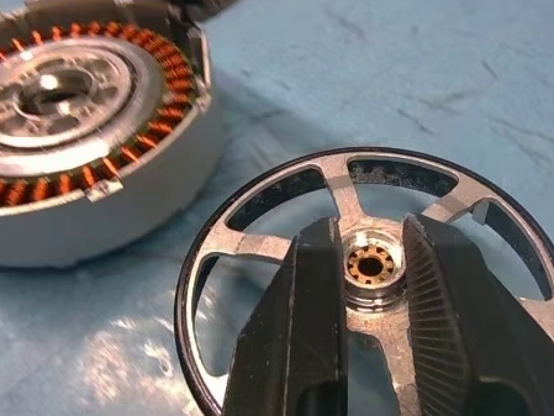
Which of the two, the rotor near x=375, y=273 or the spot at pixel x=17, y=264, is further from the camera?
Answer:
the spot at pixel x=17, y=264
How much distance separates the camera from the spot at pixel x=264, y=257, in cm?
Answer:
~11.2cm
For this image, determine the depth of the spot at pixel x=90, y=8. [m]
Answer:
~0.171m
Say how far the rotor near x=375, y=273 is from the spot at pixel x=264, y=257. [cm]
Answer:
~2.5cm
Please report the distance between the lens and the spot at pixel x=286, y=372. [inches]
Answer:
~2.4in
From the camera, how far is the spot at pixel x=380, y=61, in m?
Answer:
~0.195m
